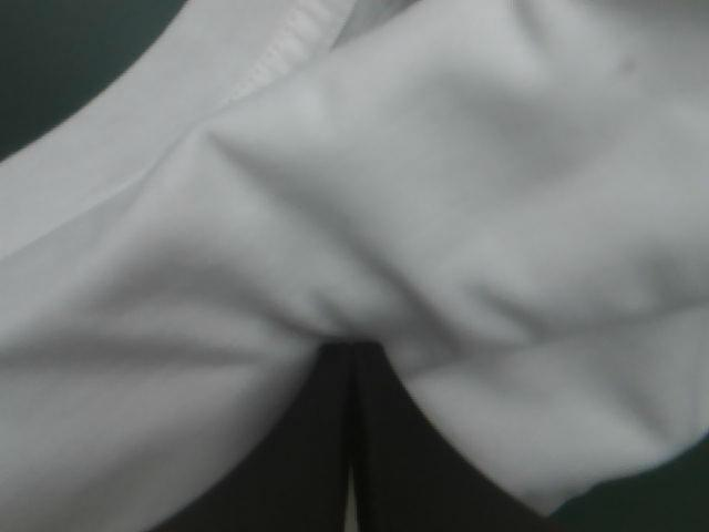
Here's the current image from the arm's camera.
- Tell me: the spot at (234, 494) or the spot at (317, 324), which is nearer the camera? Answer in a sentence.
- Weighing the spot at (234, 494) against the spot at (317, 324) for camera distance, the nearer is the spot at (234, 494).
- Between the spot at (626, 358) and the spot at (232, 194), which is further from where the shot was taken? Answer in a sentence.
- Between the spot at (232, 194) and the spot at (626, 358), the one lying at greater depth is the spot at (626, 358).
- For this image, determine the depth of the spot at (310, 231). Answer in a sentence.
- The estimated depth of the spot at (310, 231) from the camera is 11.0 cm.
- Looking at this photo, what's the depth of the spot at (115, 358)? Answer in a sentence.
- The estimated depth of the spot at (115, 358) from the camera is 10.8 cm.
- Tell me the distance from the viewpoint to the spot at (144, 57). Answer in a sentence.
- The depth of the spot at (144, 57) is 11.0 cm.
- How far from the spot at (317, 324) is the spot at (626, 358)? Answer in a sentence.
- Measured point to point, the spot at (626, 358) and the spot at (317, 324) are 7.1 cm apart.
